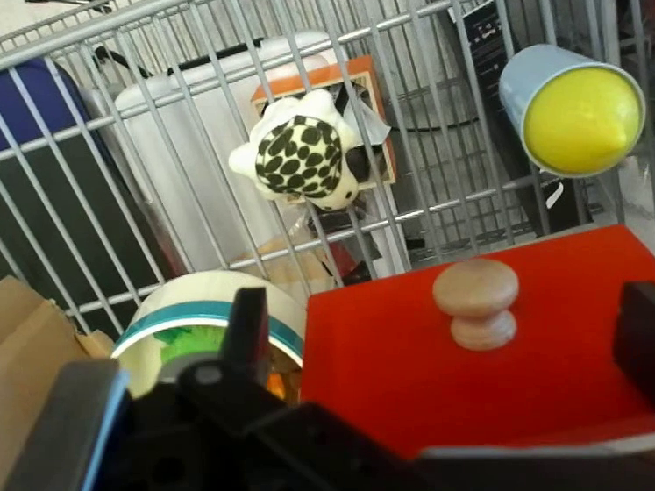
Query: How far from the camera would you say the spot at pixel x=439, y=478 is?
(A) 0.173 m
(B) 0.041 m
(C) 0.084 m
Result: (C)
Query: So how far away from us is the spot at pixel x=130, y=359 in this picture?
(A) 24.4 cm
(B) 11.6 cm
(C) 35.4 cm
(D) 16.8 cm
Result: (C)
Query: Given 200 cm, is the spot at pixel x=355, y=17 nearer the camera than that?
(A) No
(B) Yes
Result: (B)
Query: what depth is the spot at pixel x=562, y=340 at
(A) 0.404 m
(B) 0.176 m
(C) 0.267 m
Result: (B)
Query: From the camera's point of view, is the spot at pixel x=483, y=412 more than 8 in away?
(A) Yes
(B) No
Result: (B)
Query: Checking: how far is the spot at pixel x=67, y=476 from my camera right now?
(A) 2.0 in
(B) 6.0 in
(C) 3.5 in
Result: (C)
